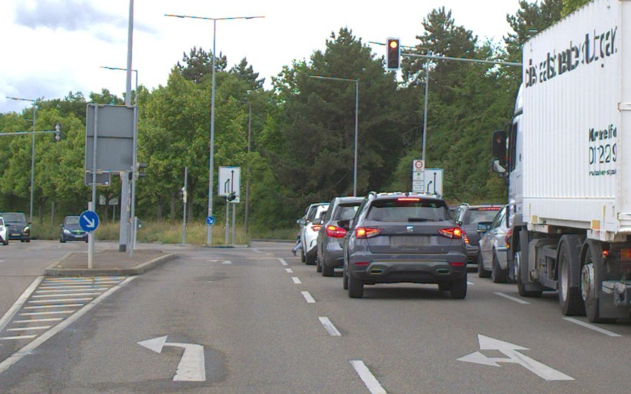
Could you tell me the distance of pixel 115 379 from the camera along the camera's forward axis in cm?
1458

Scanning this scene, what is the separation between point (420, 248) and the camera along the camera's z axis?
2587 cm

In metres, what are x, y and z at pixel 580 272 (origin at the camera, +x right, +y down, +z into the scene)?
(3.32, 0.94, 23.19)

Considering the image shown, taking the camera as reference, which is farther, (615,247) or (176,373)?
(615,247)

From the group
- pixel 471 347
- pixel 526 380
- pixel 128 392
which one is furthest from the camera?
pixel 471 347

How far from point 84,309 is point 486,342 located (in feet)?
22.9

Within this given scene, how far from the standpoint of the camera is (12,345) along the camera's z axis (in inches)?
701

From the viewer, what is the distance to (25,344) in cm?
1797

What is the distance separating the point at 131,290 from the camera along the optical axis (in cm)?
2809

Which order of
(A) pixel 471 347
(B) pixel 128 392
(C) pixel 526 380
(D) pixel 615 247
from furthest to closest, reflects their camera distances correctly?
(D) pixel 615 247, (A) pixel 471 347, (C) pixel 526 380, (B) pixel 128 392

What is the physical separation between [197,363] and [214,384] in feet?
6.12

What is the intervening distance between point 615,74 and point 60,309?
7.94 meters

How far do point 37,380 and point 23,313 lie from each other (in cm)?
793

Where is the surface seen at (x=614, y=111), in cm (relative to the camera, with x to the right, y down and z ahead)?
(329, -94, 2040)

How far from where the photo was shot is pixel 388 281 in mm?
26681

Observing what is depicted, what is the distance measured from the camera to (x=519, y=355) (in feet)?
56.4

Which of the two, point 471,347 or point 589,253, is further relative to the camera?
point 589,253

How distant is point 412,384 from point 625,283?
21.1 ft

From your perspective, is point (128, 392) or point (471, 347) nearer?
point (128, 392)

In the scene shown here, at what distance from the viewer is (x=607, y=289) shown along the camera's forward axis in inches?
842

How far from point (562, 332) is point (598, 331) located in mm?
392

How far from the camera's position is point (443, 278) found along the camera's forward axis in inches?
1022

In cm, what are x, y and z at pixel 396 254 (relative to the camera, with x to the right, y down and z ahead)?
(114, 81, 2595)
